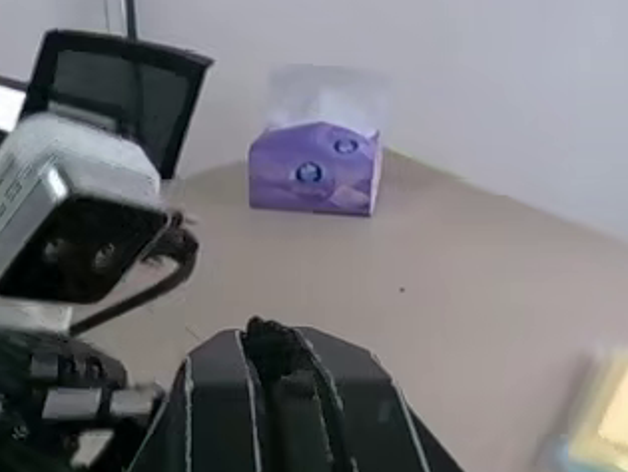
(1) Checking: how far is the spot at <82, 224> from my camera right now, in cm? Roughly is fine. Say it as you would aloud.
Solution: Nineteen centimetres
(2) Checking: how far is the spot at <256, 445> from my camera right now, in cm? Roughly is fine. Say it as you would aloud.
Solution: Seven centimetres
(3) Checking: how far is the spot at <86, 182> from my camera right now, in cm? Roughly is fine. Say it as you would aloud.
Solution: Nineteen centimetres
(4) Checking: how far is the spot at <571, 367> from my camera right now, in cm? Roughly is fine. Say it as you would aloud.
Solution: Fifty-six centimetres
(5) Checking: how far is the spot at <260, 381> from my camera right now, in cm? Roughly is fine. Say it as you would aloud.
Solution: Eight centimetres
(6) Checking: how far is the spot at <335, 186> from my camera right now, in cm? Roughly is fine. Say it as you would aloud.
Solution: Seventy-nine centimetres
(7) What depth does the camera see the spot at <190, 413> at, in cm? Roughly is fine. Say it as you would aloud.
Solution: Seven centimetres
(8) Distance from the spot at <86, 182> to the spot at <190, 413>, in cm? Roughly is fine. Say it as you would aloud.
Solution: Thirteen centimetres
